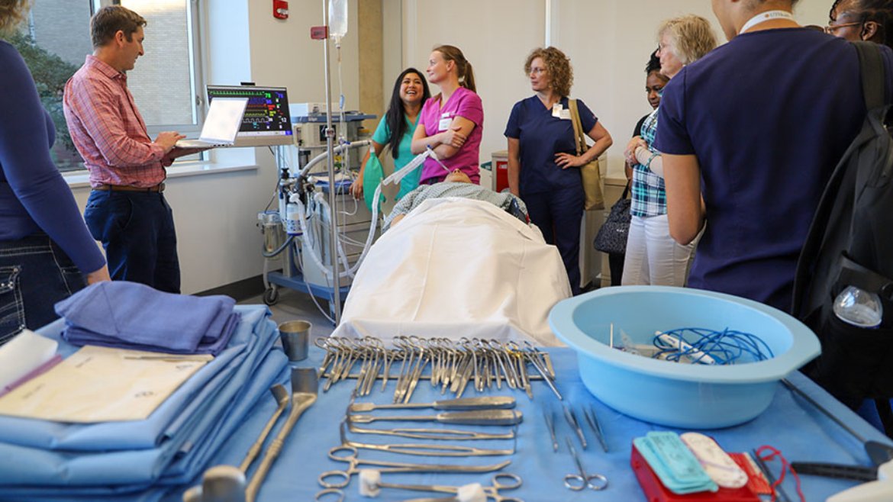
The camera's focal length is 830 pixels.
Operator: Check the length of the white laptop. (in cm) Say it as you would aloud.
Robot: Thirty-two centimetres.
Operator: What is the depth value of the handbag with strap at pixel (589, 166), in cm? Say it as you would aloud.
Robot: Four hundred nine centimetres.
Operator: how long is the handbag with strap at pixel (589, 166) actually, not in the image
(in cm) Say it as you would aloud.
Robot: Fifty-five centimetres.
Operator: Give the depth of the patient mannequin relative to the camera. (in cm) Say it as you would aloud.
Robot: Three hundred fifteen centimetres.
